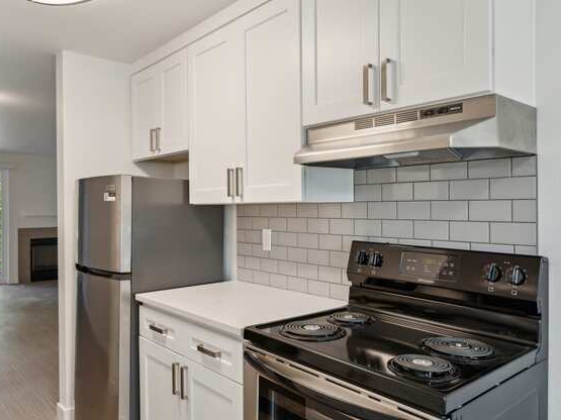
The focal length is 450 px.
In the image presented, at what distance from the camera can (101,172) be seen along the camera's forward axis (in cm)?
294

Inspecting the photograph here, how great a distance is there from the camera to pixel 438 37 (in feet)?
4.45

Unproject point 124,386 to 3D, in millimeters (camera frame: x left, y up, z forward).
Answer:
(806, -913, 2314)

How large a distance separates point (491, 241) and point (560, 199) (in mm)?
252

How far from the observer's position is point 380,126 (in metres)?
1.52

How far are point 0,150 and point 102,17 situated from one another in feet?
22.1

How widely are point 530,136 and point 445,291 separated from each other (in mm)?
579

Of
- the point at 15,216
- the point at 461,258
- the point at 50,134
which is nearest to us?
the point at 461,258

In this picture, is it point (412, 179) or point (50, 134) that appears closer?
point (412, 179)

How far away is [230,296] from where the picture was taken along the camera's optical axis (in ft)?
7.35

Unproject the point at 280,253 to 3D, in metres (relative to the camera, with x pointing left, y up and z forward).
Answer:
(0.00, -0.24, 2.44)

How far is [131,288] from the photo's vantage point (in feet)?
7.66

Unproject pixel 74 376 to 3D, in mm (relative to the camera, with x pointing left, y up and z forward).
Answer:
(1252, -1010, 2711)

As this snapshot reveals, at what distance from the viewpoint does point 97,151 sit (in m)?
2.92

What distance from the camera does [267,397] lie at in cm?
150

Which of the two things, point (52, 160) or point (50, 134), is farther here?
point (52, 160)

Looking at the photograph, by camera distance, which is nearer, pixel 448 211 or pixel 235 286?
pixel 448 211

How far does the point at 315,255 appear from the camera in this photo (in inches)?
87.5

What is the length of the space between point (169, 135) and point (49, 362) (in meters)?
2.62

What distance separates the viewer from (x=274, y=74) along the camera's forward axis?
1.93 m

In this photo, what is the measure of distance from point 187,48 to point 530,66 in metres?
1.74

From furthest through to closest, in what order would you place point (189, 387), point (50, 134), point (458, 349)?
point (50, 134), point (189, 387), point (458, 349)

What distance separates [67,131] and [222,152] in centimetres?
121
